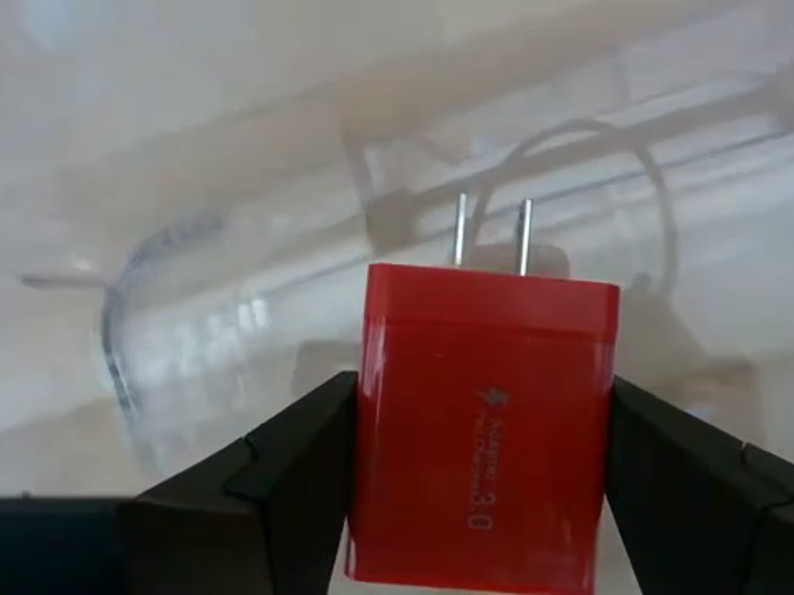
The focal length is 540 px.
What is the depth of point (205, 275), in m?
0.134
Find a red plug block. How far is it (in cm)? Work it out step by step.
Position in the image: (487, 374)
Edges: (358, 421), (606, 440)
Size in pixels = sqrt((606 - 358)^2 + (440 - 421)^2) = 249 px
True size: about 4.3 cm
Distance = focal length * true size / size in pixels = 540 * 4.3 / 249 = 9.3 cm
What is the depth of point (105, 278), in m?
0.137
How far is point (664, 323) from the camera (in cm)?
12.0
